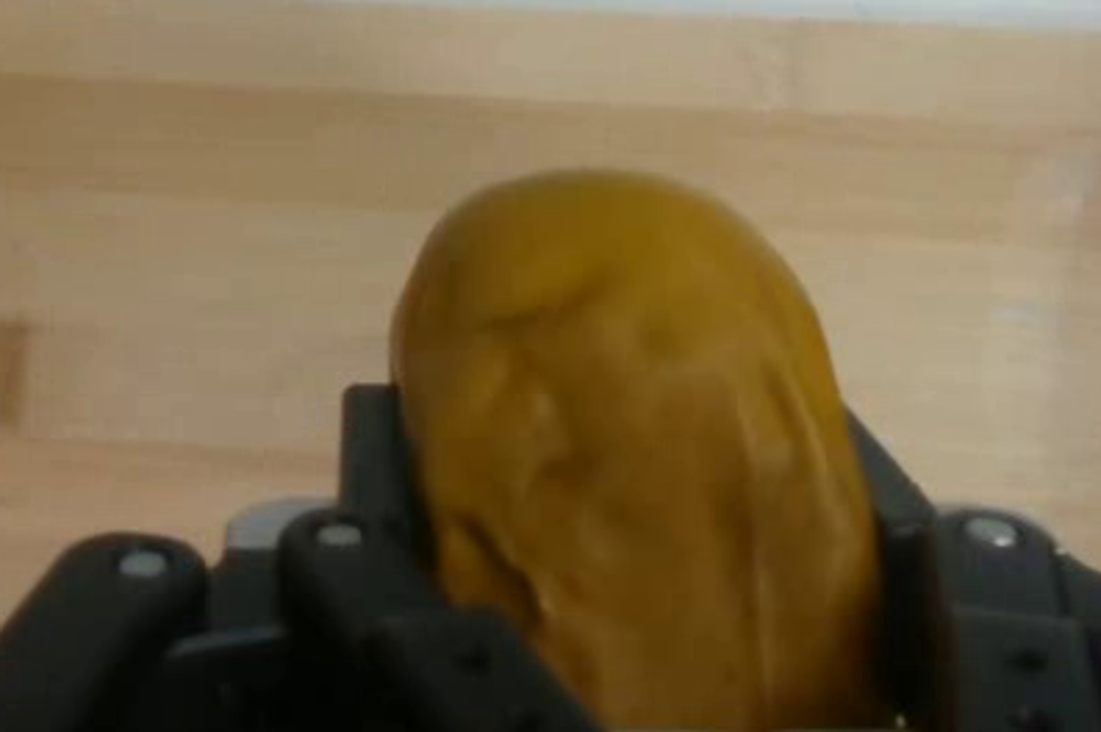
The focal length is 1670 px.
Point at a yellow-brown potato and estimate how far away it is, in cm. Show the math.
Pixel: (633, 450)
Edges: (429, 516), (848, 419)
Size in pixels = √((848 - 429)² + (516 - 419)²) = 430 px
True size ≈ 3.8 cm
Depth = focal length · true size / size in pixels = 1670 · 3.8 / 430 = 14.8 cm
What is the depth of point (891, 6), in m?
0.32
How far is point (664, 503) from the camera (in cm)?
14.0
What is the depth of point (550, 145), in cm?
31.8
